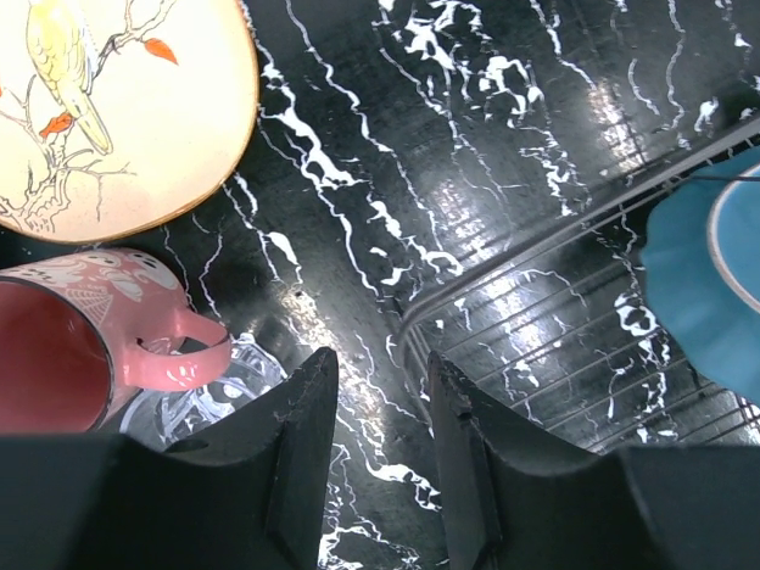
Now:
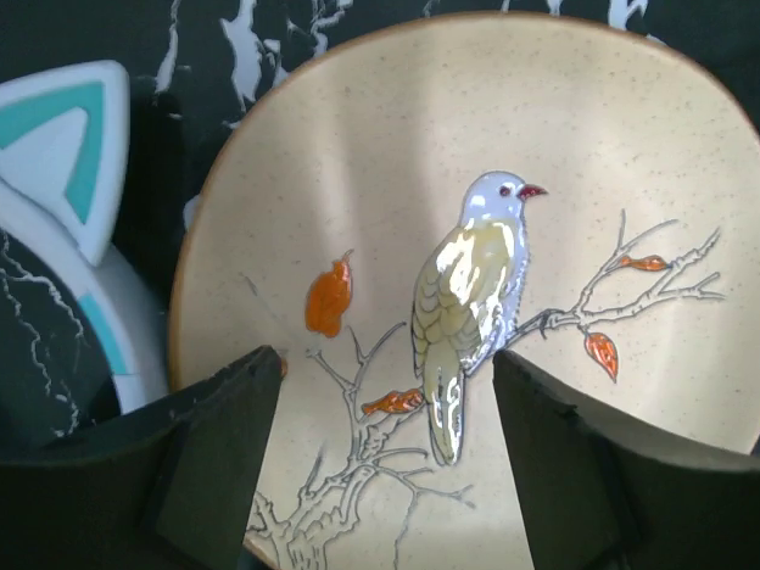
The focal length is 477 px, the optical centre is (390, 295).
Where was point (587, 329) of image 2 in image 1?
[142, 39]
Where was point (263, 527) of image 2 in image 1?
[4, 211]
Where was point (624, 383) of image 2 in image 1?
[183, 63]
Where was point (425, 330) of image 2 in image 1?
[49, 74]
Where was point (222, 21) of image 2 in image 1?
out of view
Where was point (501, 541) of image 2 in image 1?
[159, 188]
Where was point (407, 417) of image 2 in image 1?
[68, 131]
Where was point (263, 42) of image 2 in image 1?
out of view
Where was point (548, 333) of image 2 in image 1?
[120, 50]
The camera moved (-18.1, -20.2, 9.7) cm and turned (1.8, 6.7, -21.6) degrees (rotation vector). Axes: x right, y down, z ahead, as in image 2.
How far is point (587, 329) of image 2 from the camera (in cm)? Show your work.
In image 1: (142, 39)
Lens distortion: small
Without the rotation = (142, 39) rotated by (-1.8, -6.7, 21.6) degrees = (190, -42)
Parallax in x = 190 - 587 = -397 px
Pixels from centre = 190 - 390 = -200 px
Depth = (focal length * move right - pixels from centre * move ahead) / parallax = (477 * (-18.1) - (-200) * 9.7) / (-397) = (-8633.7 - (-1940)) / (-397) = -6693.7 / (-397) = 16.9 cm
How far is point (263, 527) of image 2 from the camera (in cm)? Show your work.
In image 1: (4, 211)
Lens distortion: small
Without the rotation = (4, 211) rotated by (-1.8, -6.7, 21.6) degrees = (-29, 58)
Parallax in y = 58 - 527 = -469 px
Pixels from centre = 58 - 295 = -237 px
Depth = (focal length * move down - pixels from centre * move ahead) / parallax = (477 * (-20.2) - (-237) * 9.7) / (-469) = (-9635.4 - (-2298.9)) / (-469) = -7336.5 / (-469) = 15.6 cm
